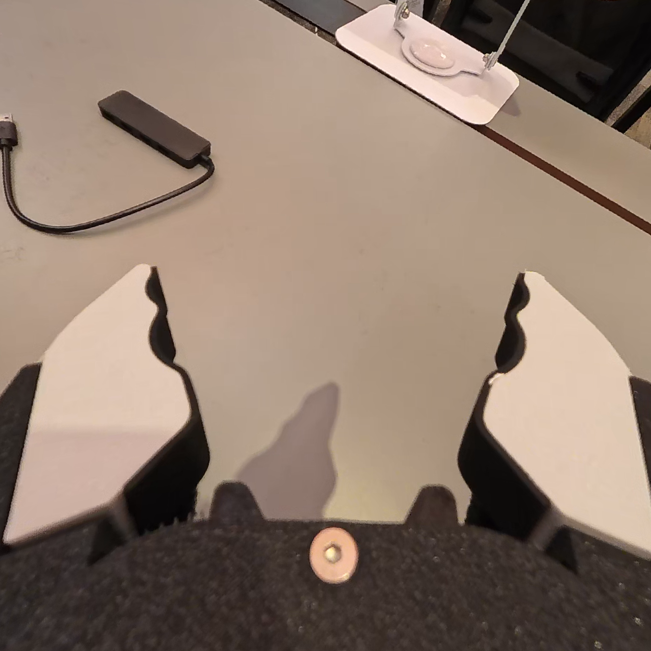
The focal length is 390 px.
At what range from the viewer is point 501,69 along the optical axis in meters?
0.496

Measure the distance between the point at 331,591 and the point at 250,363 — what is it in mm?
224

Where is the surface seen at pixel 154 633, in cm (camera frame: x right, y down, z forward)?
(-1.9, 3.3, 4.7)

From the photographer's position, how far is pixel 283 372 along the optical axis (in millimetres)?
269

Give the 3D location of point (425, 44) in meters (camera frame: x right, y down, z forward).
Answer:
(0.133, -0.375, 0.474)

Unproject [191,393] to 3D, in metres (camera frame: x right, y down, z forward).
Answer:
(-0.026, 0.013, 0.078)

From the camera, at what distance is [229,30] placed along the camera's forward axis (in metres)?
0.419

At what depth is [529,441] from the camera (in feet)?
0.227

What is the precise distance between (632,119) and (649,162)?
60.91 inches

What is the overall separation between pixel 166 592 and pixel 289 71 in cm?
48.0

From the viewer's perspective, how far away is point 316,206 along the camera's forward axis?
336 mm

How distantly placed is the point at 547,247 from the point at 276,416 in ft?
1.010

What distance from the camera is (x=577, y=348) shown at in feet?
0.289

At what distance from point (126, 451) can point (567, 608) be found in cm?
6.6

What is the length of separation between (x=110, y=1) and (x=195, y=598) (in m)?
0.570

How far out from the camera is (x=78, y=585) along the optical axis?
5.0 cm

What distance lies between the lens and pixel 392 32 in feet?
1.585

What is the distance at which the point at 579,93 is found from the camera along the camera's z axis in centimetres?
93.7
